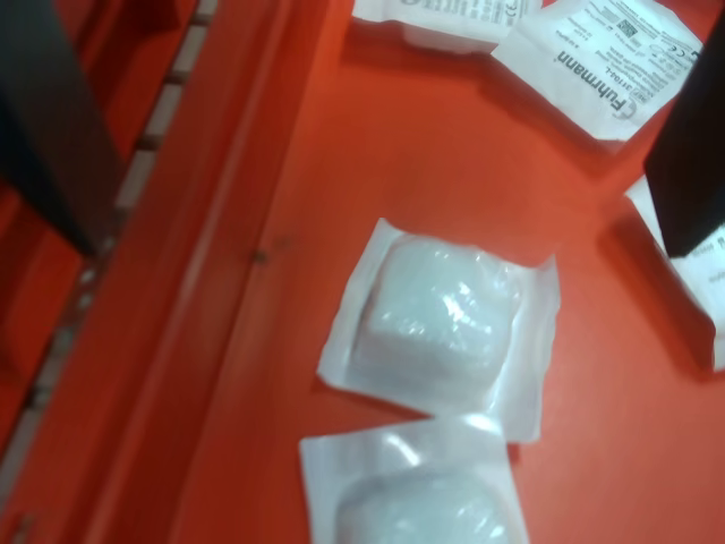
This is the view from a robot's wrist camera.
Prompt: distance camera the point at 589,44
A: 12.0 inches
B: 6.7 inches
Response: A

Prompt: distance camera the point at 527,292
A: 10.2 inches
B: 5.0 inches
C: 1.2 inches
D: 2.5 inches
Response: A

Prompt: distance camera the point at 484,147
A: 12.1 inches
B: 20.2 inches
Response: A

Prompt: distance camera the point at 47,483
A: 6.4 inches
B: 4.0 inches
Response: A

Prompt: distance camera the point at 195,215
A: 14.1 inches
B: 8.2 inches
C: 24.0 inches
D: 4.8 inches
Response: B

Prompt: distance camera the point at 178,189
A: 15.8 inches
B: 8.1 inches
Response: B

